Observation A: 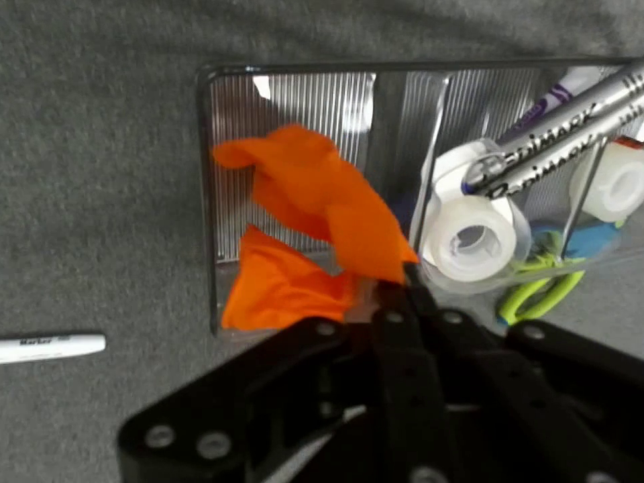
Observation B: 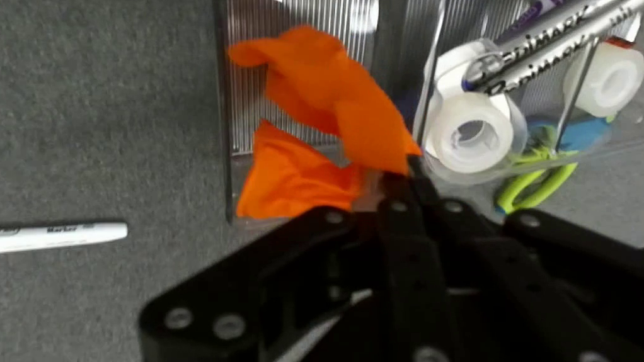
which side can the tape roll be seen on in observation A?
Right.
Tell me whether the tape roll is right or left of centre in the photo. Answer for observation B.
Right.
